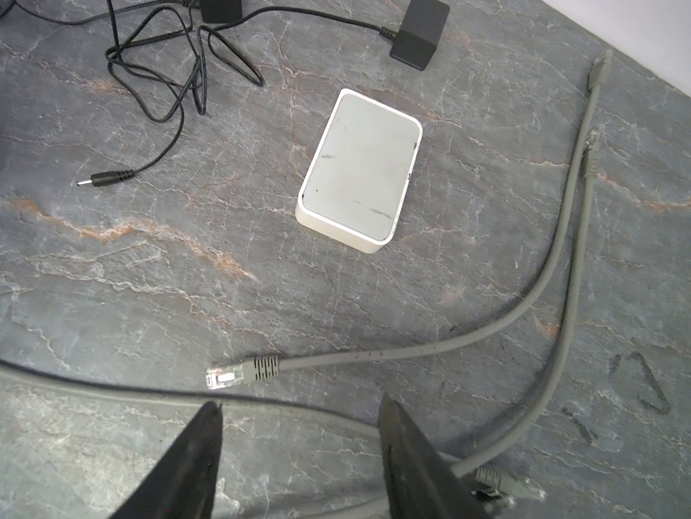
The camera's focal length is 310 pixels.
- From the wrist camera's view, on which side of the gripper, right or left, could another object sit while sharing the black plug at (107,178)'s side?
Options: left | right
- left
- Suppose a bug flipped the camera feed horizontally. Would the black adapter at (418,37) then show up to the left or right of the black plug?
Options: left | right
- left
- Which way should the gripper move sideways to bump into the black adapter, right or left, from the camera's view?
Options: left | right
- right
